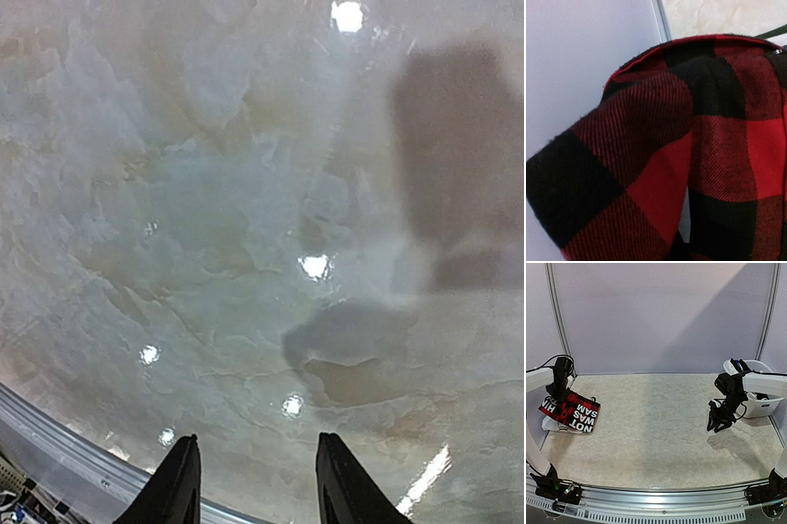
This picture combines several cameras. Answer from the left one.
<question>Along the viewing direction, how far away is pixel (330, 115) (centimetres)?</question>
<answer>10.0 cm</answer>
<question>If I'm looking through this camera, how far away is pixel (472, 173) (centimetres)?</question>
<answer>9.2 cm</answer>
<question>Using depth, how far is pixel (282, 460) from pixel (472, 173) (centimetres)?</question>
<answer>17.8 cm</answer>
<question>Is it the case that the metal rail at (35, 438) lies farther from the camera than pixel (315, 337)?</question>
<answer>Yes</answer>
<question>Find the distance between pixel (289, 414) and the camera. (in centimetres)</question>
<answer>16.9 cm</answer>
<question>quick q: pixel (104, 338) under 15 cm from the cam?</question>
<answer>No</answer>
